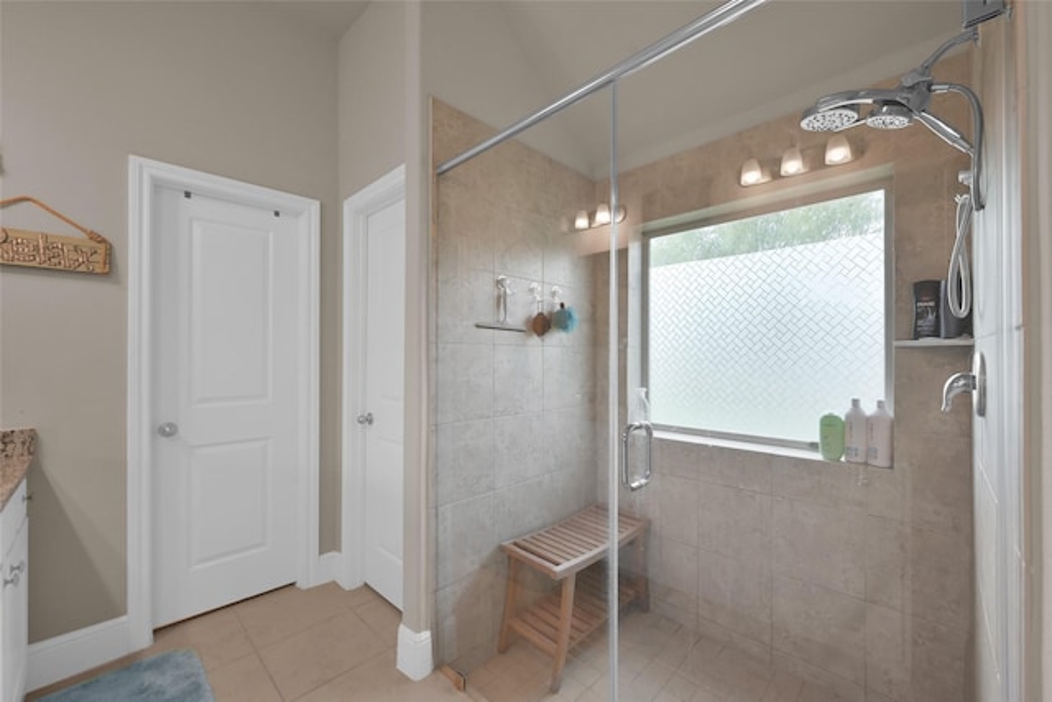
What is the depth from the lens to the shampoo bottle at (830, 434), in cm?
133.1
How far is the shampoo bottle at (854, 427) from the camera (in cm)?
129.3
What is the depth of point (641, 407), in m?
1.512
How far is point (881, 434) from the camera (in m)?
1.262
